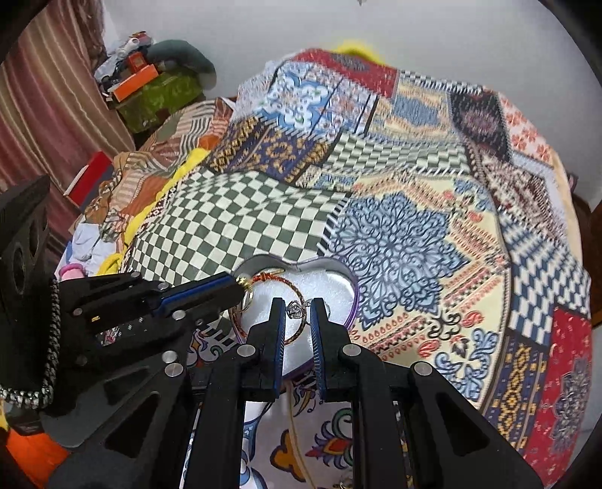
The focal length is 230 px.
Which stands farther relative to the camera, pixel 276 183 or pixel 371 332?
pixel 276 183

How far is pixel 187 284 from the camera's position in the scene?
134 millimetres

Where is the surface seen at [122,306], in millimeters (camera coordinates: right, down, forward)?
(-100, 34, 106)

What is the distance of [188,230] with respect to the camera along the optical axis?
9.44 inches

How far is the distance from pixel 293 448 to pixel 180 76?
168.0 centimetres

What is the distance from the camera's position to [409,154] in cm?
28.1

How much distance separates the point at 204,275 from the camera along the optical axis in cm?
21.8

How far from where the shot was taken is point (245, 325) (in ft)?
0.552

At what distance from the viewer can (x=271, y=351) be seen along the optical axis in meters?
0.081

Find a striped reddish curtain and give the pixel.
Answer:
(41,113)

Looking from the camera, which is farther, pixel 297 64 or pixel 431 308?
pixel 297 64

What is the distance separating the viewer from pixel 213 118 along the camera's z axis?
0.738 m

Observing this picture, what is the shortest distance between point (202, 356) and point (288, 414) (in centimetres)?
9.6

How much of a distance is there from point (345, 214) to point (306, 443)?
0.632ft

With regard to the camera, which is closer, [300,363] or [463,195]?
[300,363]

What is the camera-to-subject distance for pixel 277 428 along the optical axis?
123mm

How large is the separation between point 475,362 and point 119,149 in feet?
6.237

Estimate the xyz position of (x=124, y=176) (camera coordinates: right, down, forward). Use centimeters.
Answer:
(-60.7, -26.1, 64.7)
